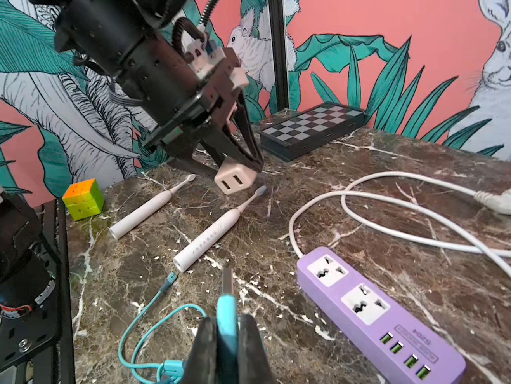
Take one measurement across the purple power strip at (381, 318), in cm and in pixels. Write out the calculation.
Physical span: about 5.7 cm
Edge pixels: (356, 345), (397, 303)
Apparent span = sqrt((397 - 356)^2 + (345 - 303)^2) = 59 px
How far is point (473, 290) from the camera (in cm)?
28.7
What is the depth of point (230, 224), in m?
0.43
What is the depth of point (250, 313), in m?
0.31
